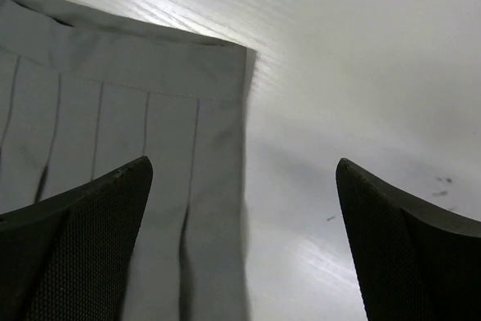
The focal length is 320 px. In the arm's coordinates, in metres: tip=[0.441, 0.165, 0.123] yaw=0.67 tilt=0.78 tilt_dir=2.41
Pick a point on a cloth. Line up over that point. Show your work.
Cloth: pixel (92, 89)
Going straight down, the gripper lands at: (270, 134)
Gap right in the picture ≈ -0.148 m
Gap up in the picture ≈ 0.034 m
Picture right, in the arm's axes = (cos(yaw), sin(yaw)) = (cos(0.67), sin(0.67)) = (0.784, 0.621)
Picture up, in the arm's axes = (-sin(yaw), cos(yaw)) = (-0.621, 0.784)
Move = gap right * picture right + gap up * picture up = -0.148 * (0.784, 0.621) + 0.034 * (-0.621, 0.784) = (-0.137, -0.065) m
Target = tip + move = (0.441, 0.165) + (-0.137, -0.065) = (0.304, 0.100) m
Distance to move = sqrt((-0.137)^2 + (-0.065)^2) = 0.152 m
Already lined up (within 0.02 m)? 0.152 >= 0.02, so no
